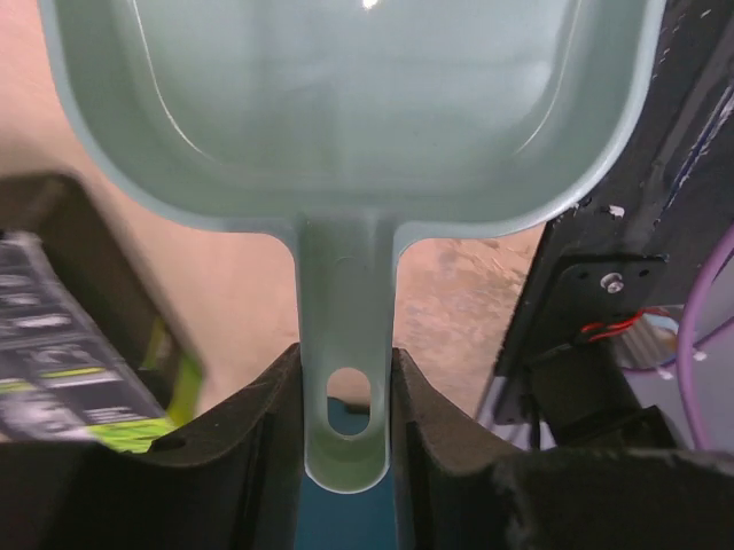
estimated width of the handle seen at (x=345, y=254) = 25 mm.
